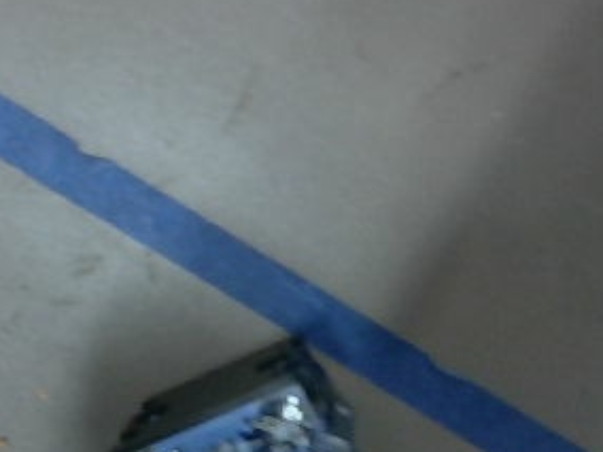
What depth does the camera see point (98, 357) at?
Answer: About 7.1 in.
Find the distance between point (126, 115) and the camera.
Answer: I'd say 6.8 in.
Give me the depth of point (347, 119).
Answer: I'd estimate 6.8 in.
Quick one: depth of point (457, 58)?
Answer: 6.7 in from the camera.
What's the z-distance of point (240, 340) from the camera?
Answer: It's about 7.1 in away.
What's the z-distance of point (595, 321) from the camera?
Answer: Approximately 7.0 in.
